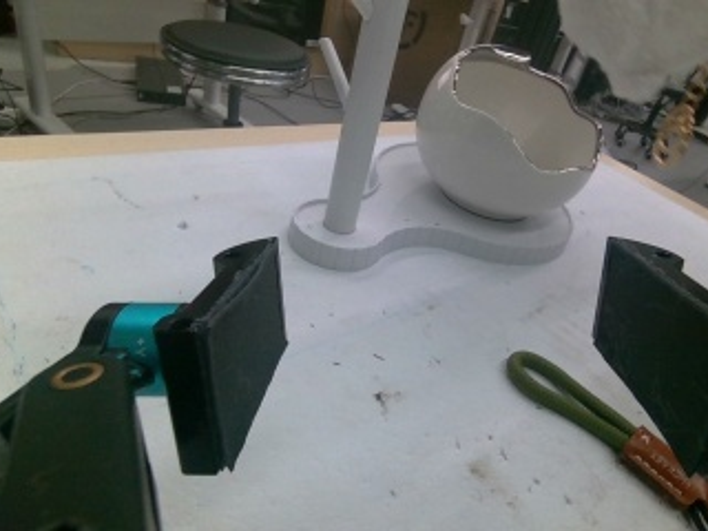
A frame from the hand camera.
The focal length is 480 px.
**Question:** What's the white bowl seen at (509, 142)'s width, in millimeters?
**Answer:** roughly 125 mm

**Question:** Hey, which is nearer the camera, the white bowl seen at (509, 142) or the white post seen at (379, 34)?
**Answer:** The white post is closer to the camera.

